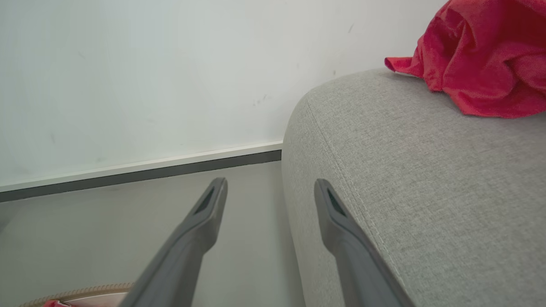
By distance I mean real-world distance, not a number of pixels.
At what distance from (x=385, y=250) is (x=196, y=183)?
2.028 feet

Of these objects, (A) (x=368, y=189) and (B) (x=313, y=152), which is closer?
(A) (x=368, y=189)

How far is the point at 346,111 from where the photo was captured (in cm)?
24.9

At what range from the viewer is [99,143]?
1.997 feet

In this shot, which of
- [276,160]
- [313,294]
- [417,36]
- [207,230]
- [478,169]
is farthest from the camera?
[276,160]

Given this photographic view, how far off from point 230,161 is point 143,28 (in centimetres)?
38.8

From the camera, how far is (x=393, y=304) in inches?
2.04

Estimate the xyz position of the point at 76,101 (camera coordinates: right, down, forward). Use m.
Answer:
(-0.481, -0.130, 0.533)

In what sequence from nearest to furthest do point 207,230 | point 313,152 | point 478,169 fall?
point 207,230
point 478,169
point 313,152

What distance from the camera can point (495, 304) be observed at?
0.09 metres

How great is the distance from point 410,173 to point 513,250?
7.3cm

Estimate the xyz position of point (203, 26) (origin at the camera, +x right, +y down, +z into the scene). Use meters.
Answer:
(-0.146, -0.265, 0.476)

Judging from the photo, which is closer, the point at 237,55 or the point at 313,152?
the point at 313,152

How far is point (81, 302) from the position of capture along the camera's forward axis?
0.968ft

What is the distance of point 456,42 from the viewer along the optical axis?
0.657 feet

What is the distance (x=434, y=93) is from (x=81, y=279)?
730 millimetres

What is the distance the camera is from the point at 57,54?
468 mm

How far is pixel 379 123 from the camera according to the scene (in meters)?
0.21

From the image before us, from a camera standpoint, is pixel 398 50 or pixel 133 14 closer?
pixel 133 14

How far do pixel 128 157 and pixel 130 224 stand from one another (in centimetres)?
19.9

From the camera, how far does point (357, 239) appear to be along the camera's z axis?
7.1cm

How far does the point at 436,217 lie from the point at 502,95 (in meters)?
0.13

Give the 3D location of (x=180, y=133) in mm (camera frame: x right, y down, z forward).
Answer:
(-259, -55, 621)
